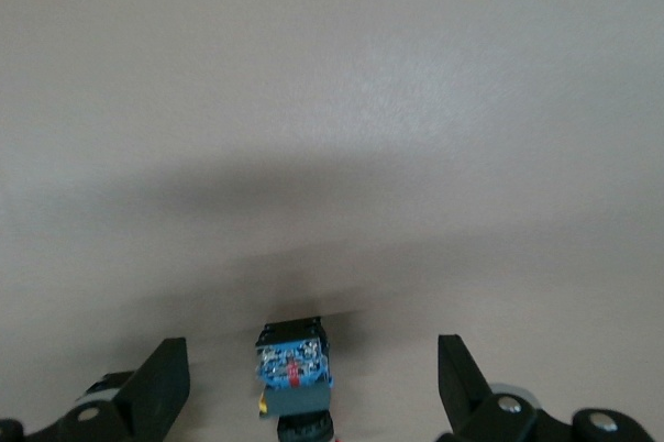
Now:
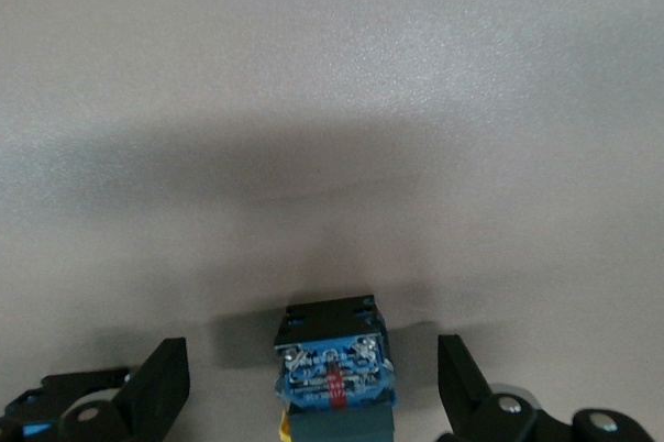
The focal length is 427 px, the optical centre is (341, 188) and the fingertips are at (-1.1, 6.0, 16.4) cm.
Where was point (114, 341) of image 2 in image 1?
[150, 346]
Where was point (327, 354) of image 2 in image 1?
[287, 352]
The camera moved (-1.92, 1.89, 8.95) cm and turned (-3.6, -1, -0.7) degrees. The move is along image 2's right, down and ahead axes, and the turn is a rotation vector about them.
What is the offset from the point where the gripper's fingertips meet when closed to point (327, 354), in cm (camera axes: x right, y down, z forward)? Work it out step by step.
Match in image 1: (287, 352)
Lens distortion: small
Corrected for the turn = (287, 352) rotated by (3.6, 1, 0.7) degrees = (294, 321)
Disparity in x = 294 − 327 = -33 px
Pixels from centre = 294 − 341 = -47 px
Depth = (focal length × move right − pixels from centre × move ahead) / disparity = (427 × (-1.92) − (-47) × 8.95) / (-33) = (-819.84 − (-420.65)) / (-33) = -399.19 / (-33) = 12.1 cm
Right of the camera = (x − centre x) × depth / focal length = (327 − 341) × 12.1 / 427 = -0.4 cm
Down from the camera = (y − centre y) × depth / focal length = (354 − 188) × 12.1 / 427 = 4.7 cm
From the fingertips = (right, down, depth) − fingertips = (-0.4, 4.7, 12.1) − (-1.1, 6.0, 16.4) = (0.7, -1.3, -4.3) cm
Would the fingertips close on that exact spot? maybe
